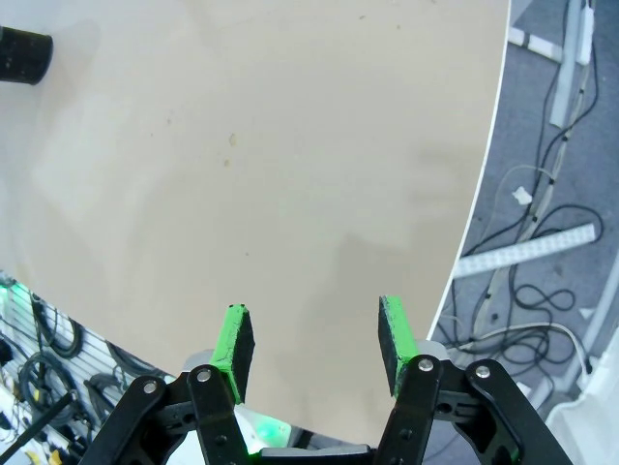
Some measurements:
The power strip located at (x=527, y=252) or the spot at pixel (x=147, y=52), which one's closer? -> The spot at pixel (x=147, y=52)
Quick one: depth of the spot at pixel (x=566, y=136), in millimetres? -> Approximately 961 millimetres
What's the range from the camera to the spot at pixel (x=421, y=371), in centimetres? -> Approximately 9.7 centimetres
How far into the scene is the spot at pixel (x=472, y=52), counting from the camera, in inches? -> Approximately 9.9 inches
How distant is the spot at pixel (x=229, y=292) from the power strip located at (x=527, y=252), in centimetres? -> Approximately 111.4 centimetres
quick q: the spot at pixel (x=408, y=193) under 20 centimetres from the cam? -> No
